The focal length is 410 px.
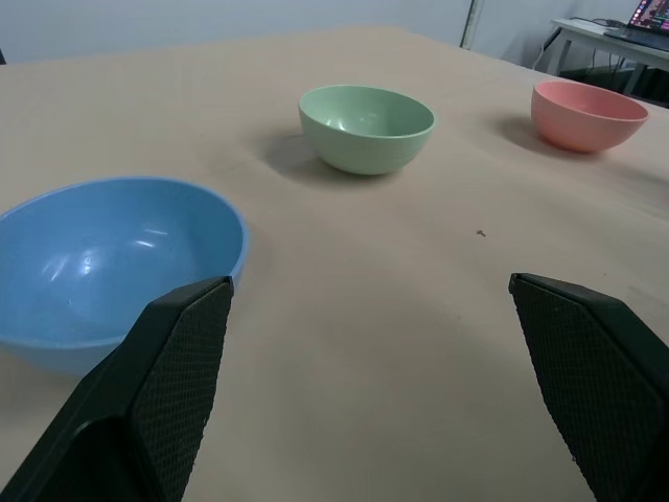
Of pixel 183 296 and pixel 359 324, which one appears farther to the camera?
pixel 359 324

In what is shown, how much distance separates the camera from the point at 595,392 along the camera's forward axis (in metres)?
0.071

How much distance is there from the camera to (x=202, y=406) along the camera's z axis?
0.262ft

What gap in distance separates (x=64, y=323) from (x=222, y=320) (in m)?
0.181

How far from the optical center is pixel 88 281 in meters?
0.252

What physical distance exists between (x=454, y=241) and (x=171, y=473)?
0.967 feet

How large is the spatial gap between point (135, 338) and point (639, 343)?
0.270 ft

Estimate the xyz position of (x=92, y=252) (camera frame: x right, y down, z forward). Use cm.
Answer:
(-15.7, 0.0, 26.4)

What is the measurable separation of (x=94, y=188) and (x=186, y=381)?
0.241m

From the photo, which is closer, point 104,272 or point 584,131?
point 104,272

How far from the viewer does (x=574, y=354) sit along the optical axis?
77 mm

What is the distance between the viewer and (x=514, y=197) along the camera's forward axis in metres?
0.400

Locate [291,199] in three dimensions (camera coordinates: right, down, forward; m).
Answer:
(-0.038, -0.046, 0.355)

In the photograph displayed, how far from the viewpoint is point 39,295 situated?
23.4 cm

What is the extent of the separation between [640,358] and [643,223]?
0.406 meters

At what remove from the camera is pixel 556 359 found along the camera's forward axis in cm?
8.4

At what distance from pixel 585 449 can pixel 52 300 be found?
0.264 metres

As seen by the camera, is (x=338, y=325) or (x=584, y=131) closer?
(x=338, y=325)

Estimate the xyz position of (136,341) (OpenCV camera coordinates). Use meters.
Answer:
(-0.033, 0.015, 0.067)

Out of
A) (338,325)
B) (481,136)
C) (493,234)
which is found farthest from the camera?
(481,136)

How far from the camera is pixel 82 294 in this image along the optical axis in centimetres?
24.5

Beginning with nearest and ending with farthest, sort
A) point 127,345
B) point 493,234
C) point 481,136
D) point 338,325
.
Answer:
point 127,345, point 338,325, point 493,234, point 481,136

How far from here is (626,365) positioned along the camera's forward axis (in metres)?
0.064
